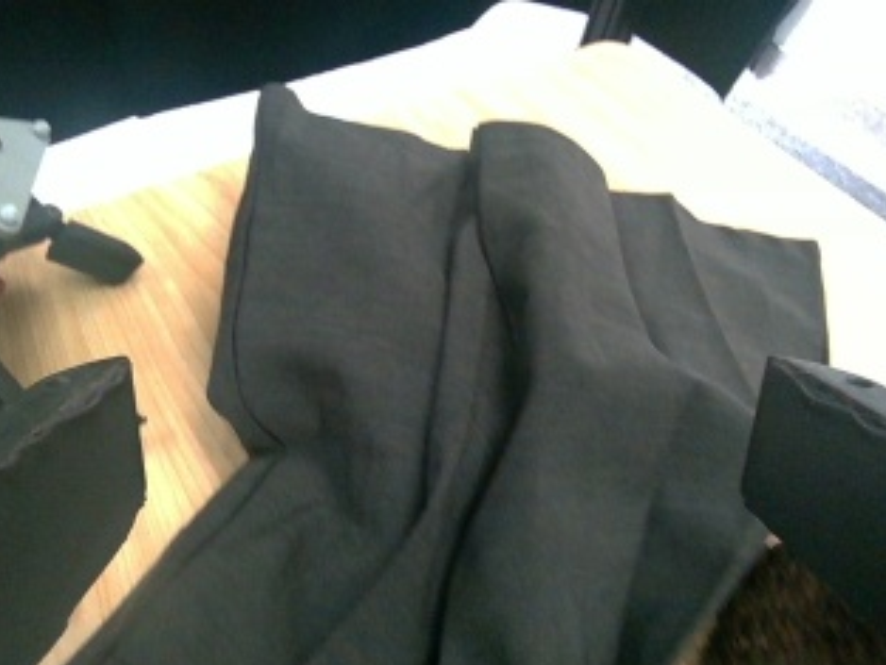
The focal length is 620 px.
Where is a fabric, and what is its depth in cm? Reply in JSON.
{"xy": [499, 335], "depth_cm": 21.5}
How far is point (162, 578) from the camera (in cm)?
19.9
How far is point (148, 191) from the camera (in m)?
0.370
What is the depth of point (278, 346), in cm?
22.5
